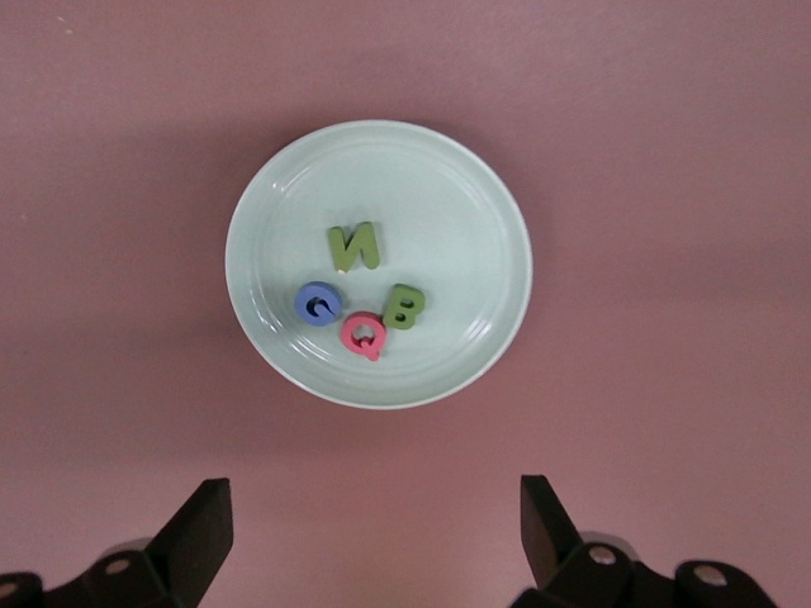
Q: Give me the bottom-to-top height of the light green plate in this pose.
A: 0.023 metres
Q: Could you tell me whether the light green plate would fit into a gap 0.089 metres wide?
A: No
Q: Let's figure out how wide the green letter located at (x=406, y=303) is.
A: 0.023 metres
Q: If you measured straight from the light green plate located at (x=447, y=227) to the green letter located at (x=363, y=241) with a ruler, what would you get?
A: 0.057 metres
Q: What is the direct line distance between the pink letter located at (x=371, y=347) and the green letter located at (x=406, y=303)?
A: 0.041 metres
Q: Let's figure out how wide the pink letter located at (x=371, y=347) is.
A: 0.032 metres
